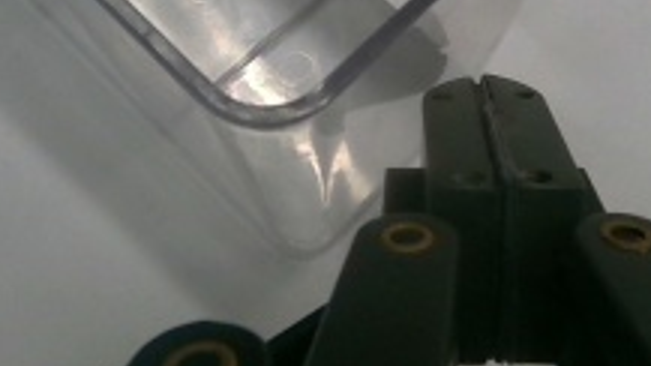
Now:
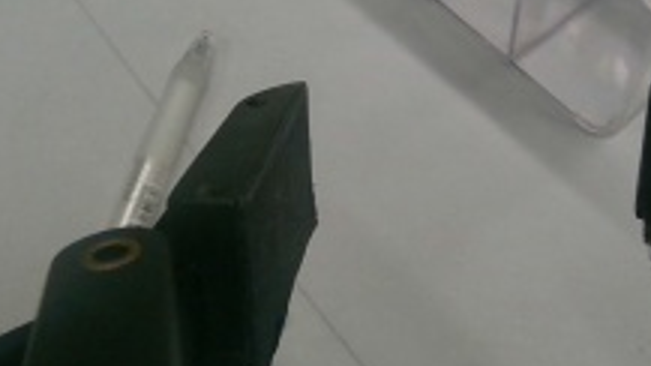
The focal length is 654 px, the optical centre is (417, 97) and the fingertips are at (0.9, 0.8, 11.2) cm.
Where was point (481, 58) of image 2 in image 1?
[124, 122]
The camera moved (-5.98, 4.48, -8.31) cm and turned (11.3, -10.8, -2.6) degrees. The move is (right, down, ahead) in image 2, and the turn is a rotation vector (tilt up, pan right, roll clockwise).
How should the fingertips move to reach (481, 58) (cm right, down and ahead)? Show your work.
In image 1: (124, 122)
Lens distortion: small
With the camera's turn undone = (124, 122) rotated by (-11.3, 10.8, 2.6) degrees = (253, 238)
Parallax in x = 253 - 481 = -228 px
Pixels from centre = 253 - 417 = -164 px
Depth = (focal length · move right - pixels from centre · move ahead) / parallax = (654 · (-5.98) - (-164) · (-8.31)) / (-228) = (-3910.92 - 1362.84) / (-228) = -5273.76 / (-228) = 23.1 cm
Right of the camera = (x - centre x) · depth / focal length = (481 - 417) · 23.1 / 654 = 2.3 cm
Down from the camera = (y - centre y) · depth / focal length = (58 - 97) · 23.1 / 654 = -1.4 cm
From the fingertips = (right, down, depth) - fingertips = (2.3, -1.4, 23.1) - (0.9, 0.8, 11.2) = (1.4, -2.2, 11.9) cm
Would closing now pinch that exact spot? no
